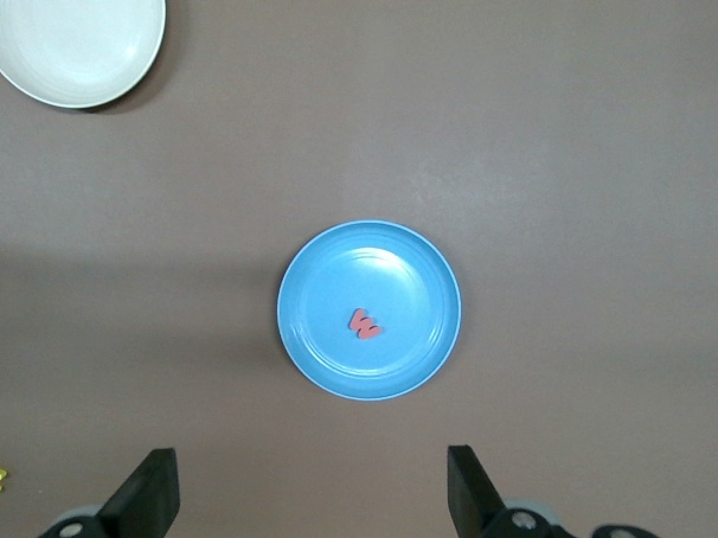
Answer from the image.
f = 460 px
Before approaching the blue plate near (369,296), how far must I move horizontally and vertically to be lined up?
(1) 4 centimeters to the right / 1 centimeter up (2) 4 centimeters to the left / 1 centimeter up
1
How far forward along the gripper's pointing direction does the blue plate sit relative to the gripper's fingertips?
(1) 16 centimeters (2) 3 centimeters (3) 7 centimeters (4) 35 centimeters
4
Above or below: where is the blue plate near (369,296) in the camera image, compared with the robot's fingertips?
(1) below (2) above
2
